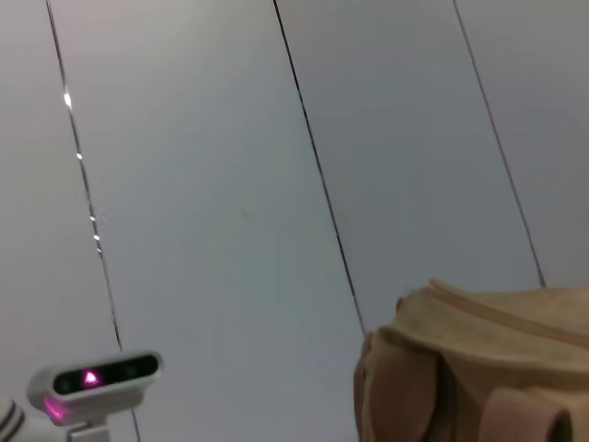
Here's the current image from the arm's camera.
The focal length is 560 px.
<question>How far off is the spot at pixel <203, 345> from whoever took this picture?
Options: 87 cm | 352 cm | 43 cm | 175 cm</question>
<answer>87 cm</answer>
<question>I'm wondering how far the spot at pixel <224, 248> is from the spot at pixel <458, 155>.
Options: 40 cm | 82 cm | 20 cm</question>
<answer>40 cm</answer>
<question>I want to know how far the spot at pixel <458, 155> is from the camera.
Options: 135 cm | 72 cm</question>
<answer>72 cm</answer>
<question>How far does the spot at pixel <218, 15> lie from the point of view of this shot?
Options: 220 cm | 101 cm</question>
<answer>101 cm</answer>
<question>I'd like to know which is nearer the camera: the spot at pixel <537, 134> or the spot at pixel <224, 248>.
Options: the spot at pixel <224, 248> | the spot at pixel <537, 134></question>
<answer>the spot at pixel <537, 134></answer>
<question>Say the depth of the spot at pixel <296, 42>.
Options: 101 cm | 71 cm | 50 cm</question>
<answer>101 cm</answer>
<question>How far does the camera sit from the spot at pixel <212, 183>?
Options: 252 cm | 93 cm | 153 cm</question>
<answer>93 cm</answer>
